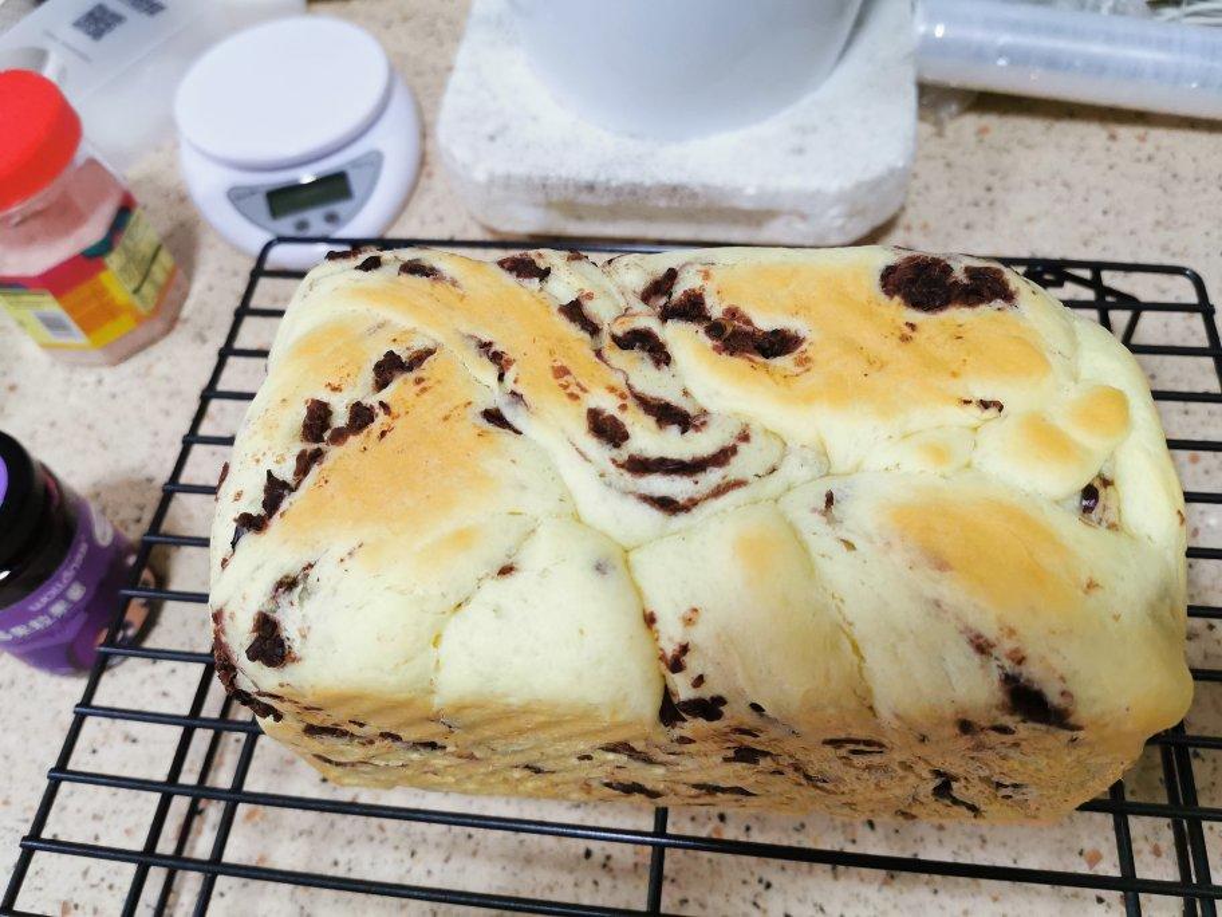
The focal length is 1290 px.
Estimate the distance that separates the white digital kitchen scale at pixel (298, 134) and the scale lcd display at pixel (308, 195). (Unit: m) 0.037
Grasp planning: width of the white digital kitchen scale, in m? 0.152
